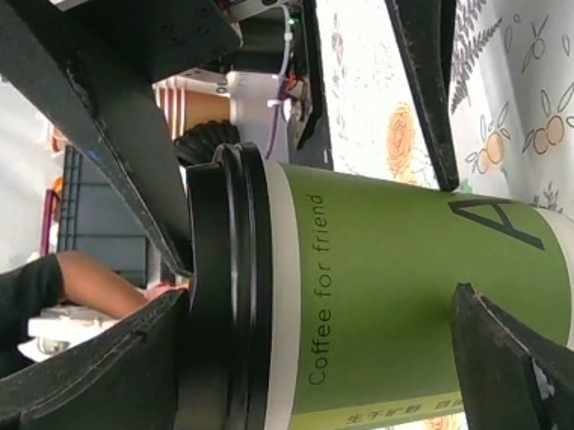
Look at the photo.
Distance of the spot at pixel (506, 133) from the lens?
0.219 metres.

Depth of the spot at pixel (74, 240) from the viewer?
2.421 metres.

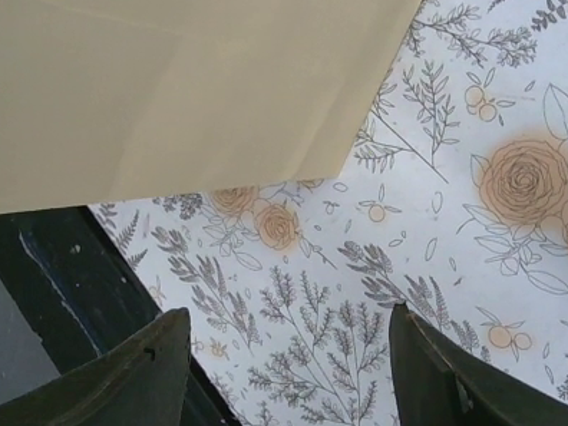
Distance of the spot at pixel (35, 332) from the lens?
0.474 metres.

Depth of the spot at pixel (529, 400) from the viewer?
0.084 metres.

